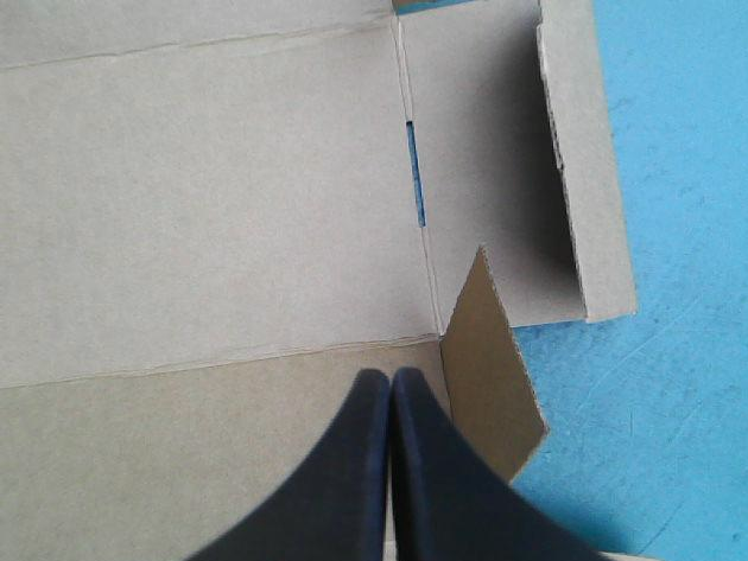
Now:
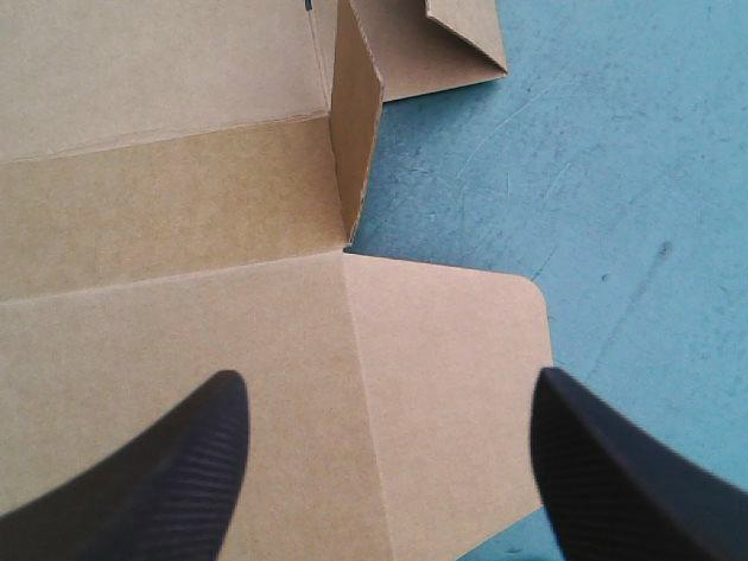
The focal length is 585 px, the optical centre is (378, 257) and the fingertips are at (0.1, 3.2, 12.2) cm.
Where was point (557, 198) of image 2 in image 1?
[686, 444]
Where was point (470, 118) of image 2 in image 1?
[592, 347]
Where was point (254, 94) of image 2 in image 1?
[362, 312]
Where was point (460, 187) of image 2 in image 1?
[579, 425]
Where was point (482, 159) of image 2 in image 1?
[604, 395]
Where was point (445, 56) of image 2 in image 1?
[569, 287]
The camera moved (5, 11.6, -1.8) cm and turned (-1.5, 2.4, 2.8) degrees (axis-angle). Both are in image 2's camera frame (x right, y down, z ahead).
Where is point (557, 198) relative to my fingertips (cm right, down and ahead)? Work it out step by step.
Match in image 1: (686, 444)
Lens distortion: small
With the camera's turn undone = (686, 444) rotated by (1.5, -2.4, -2.8) degrees = (661, 409)
Disparity in y = 409 - 198 = 211 px
Pixels from centre = 409 - 257 = 152 px
Depth = (focal length * move down - pixels from centre * move ahead) / disparity = (585 * 11.6 - 152 * (-1.8)) / 211 = (6786 - (-273.6)) / 211 = 7059.6 / 211 = 33.5 cm
Right of the camera = (x - centre x) * depth / focal length = (557 - 378) * 33.5 / 585 = 10.3 cm
Down from the camera = (y - centre y) * depth / focal length = (198 - 257) * 33.5 / 585 = -3.4 cm
From the fingertips = (right, down, depth) - fingertips = (10.3, -3.4, 33.5) - (0.1, 3.2, 12.2) = (10.2, -6.6, 21.3) cm
If I closed now, would that point be between the fingertips? no
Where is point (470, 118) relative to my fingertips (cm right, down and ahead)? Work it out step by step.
Match in image 1: (592, 347)
Lens distortion: small
With the camera's turn undone = (592, 347) rotated by (1.5, -2.4, -2.8) degrees = (568, 320)
Disparity in y = 320 - 118 = 202 px
Pixels from centre = 320 - 257 = 63 px
Depth = (focal length * move down - pixels from centre * move ahead) / disparity = (585 * 11.6 - 63 * (-1.8)) / 202 = (6786 - (-113.4)) / 202 = 6899.4 / 202 = 34.2 cm
Right of the camera = (x - centre x) * depth / focal length = (470 - 378) * 34.2 / 585 = 5.4 cm
Down from the camera = (y - centre y) * depth / focal length = (118 - 257) * 34.2 / 585 = -8.1 cm
From the fingertips = (right, down, depth) - fingertips = (5.4, -8.1, 34.2) - (0.1, 3.2, 12.2) = (5.3, -11.3, 22.0) cm
If I closed now, would that point be between the fingertips? no
